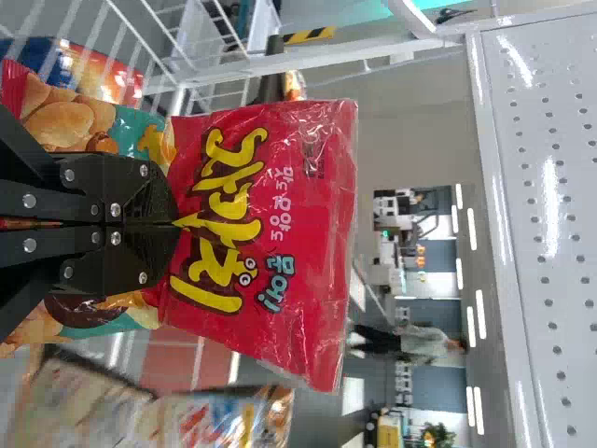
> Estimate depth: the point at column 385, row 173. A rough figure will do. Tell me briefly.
I'd say 2254 mm.
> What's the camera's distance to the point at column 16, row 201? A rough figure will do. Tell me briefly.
Somewhere near 91 mm.
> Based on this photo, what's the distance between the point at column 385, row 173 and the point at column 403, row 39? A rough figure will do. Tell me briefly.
Roughly 1911 mm in a straight line.
